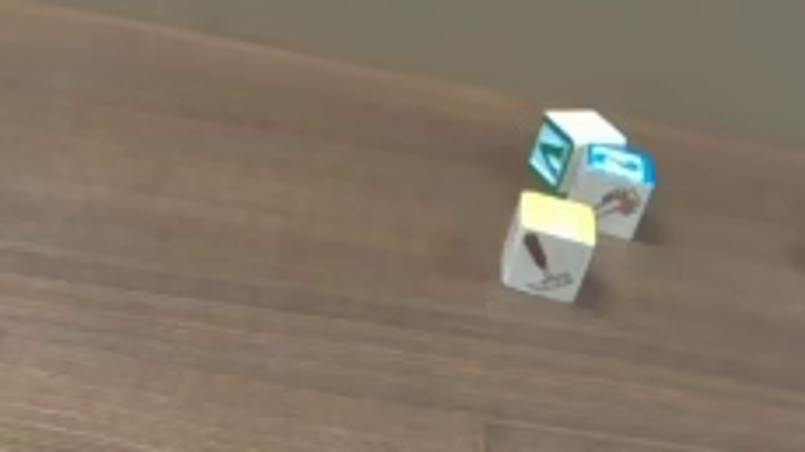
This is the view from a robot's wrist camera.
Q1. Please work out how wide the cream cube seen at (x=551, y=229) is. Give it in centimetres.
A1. 3.3 cm

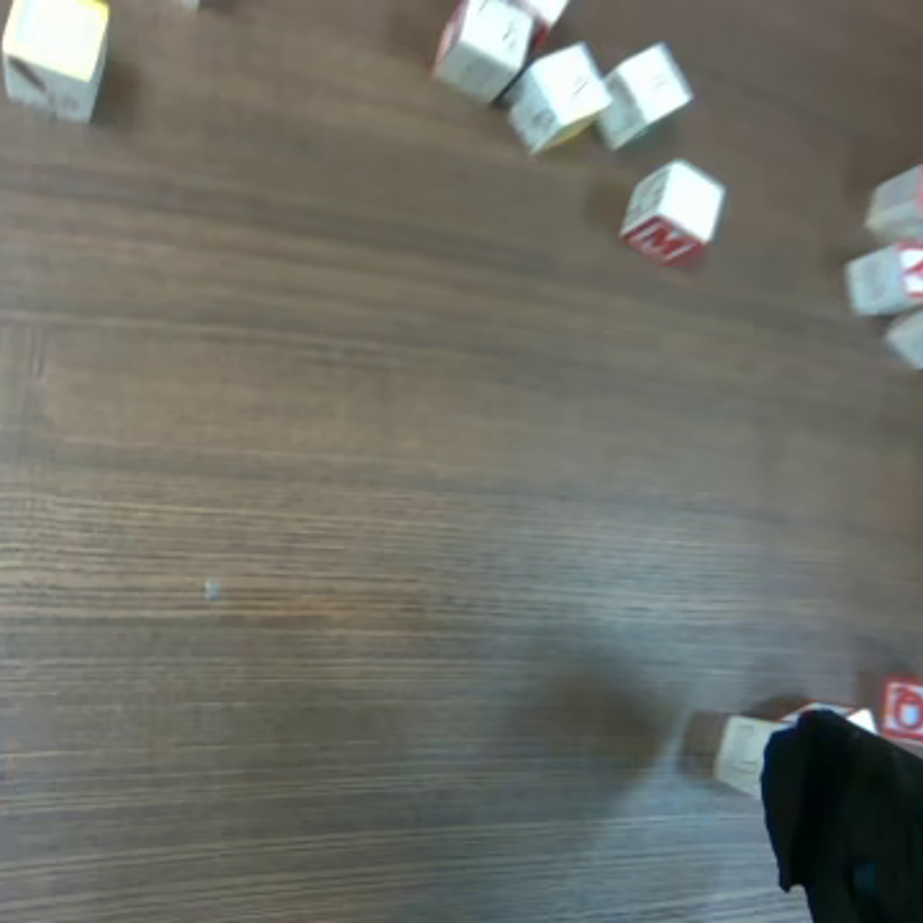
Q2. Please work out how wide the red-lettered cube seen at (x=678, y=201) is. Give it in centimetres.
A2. 4.2 cm

